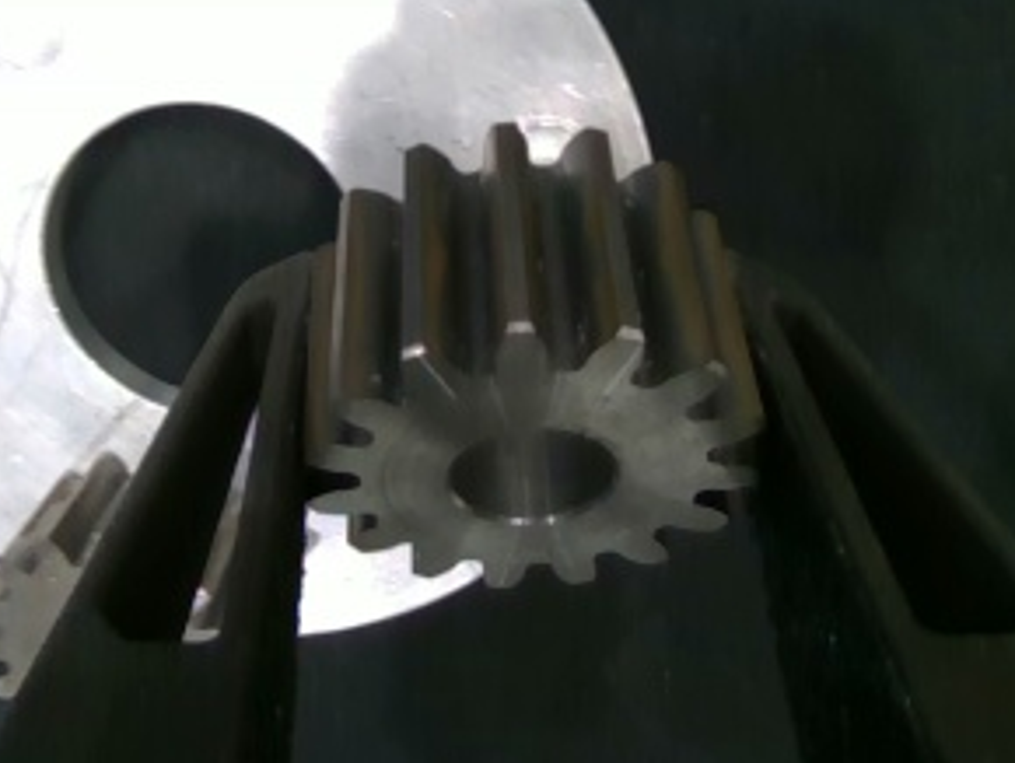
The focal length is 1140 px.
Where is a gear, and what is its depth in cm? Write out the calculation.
Pixel: (537, 411)
Edge pixels: (313, 357), (747, 357)
Size in the image = 747 - 313 = 434 px
Actual size ≈ 3.7 cm
Distance = focal length * actual size / size in the image = 1140 * 3.7 / 434 = 9.7 cm
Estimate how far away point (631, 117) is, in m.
0.164
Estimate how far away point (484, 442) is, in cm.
10.1
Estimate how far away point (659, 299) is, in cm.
9.9
